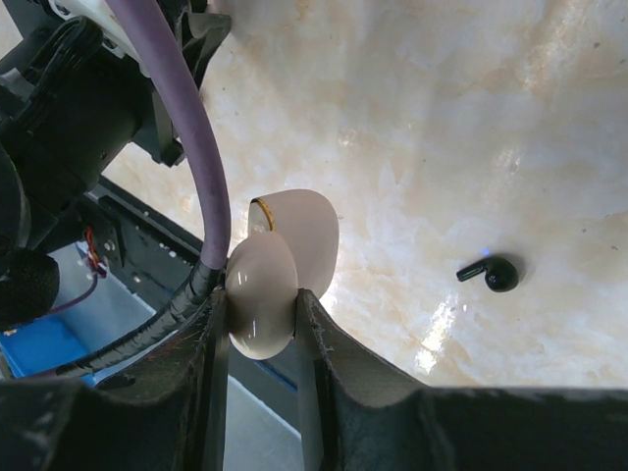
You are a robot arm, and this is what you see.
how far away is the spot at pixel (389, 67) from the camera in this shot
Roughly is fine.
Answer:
About 215 mm.
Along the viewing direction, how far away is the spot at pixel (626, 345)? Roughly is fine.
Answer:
Estimated at 203 mm.
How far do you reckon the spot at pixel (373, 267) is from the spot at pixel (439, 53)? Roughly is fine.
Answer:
About 130 mm apart.
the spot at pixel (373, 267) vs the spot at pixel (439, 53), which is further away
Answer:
The spot at pixel (373, 267) is deeper.
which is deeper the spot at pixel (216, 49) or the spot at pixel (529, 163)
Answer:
The spot at pixel (216, 49).
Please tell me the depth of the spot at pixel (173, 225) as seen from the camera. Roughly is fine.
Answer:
Close to 418 mm.
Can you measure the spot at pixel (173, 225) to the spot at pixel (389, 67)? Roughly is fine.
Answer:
Just about 281 mm.
